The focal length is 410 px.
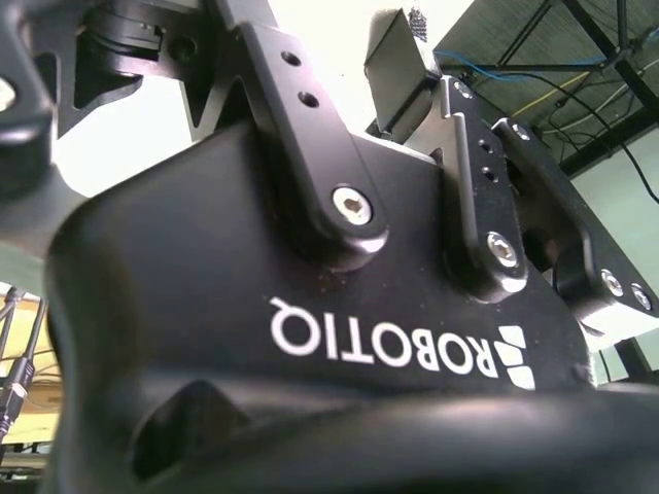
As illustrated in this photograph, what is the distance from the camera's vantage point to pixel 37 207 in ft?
0.242

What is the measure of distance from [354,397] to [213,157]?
0.050 metres

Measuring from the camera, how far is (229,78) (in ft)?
0.328

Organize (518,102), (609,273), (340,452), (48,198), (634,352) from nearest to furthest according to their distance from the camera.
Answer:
1. (340,452)
2. (48,198)
3. (609,273)
4. (634,352)
5. (518,102)

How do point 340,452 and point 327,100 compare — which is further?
point 327,100

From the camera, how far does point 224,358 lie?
5.8 cm

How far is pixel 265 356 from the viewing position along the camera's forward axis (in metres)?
0.061

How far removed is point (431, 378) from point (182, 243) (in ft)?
0.158

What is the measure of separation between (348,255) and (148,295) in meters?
0.033

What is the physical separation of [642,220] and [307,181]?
1.708 metres

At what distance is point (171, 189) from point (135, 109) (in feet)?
0.919

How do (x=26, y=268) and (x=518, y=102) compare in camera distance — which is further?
(x=518, y=102)

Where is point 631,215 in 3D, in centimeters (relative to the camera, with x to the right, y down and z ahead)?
(105.6, -10.3, 139.6)

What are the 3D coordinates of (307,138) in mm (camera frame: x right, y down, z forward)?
(-4, -21, 81)

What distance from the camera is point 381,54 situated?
17.5cm

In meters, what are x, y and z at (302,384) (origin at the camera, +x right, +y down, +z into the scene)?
(-0.004, 0.021, 0.061)

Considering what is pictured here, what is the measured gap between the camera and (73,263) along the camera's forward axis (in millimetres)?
61

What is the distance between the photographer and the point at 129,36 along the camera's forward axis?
0.366 feet

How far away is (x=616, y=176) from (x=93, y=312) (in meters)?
1.683

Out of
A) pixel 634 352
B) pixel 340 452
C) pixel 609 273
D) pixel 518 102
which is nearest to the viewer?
pixel 340 452

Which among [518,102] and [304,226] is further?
[518,102]

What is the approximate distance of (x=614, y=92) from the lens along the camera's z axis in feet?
4.571

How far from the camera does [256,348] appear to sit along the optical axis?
61 millimetres
